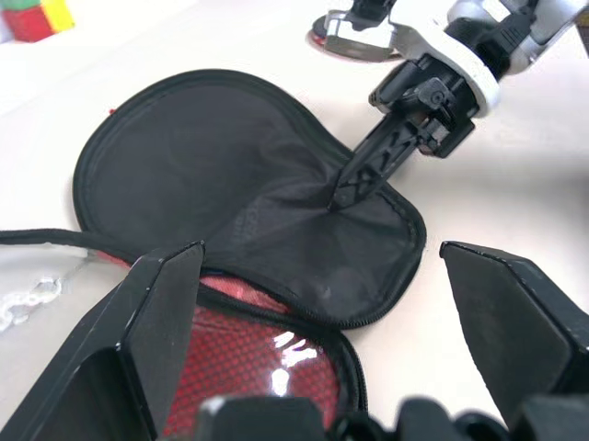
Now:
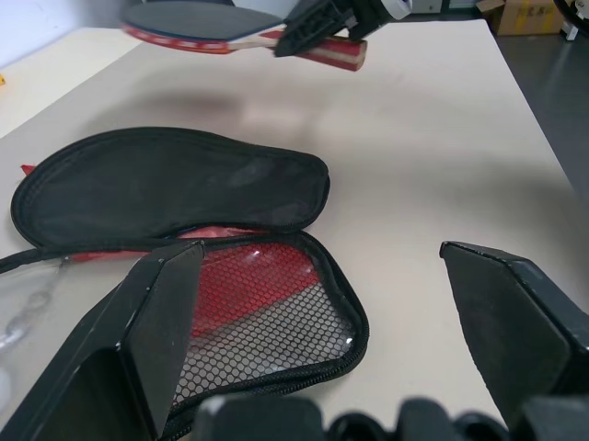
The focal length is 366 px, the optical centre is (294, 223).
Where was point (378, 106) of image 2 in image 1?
hidden
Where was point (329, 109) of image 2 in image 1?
hidden
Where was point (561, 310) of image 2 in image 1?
on the gripper
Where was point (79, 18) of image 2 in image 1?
out of view
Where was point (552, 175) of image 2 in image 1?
out of view
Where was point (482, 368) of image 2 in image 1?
on the gripper
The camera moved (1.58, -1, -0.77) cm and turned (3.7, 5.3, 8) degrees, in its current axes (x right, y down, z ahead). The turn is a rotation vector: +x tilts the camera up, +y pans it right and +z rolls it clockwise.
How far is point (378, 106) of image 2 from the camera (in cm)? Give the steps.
Same point in image 1: hidden, so can't triangulate
Depth by eye ≈ 41.4 cm
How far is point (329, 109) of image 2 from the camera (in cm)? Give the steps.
Same point in image 1: hidden, so can't triangulate
Depth by eye ≈ 41.6 cm
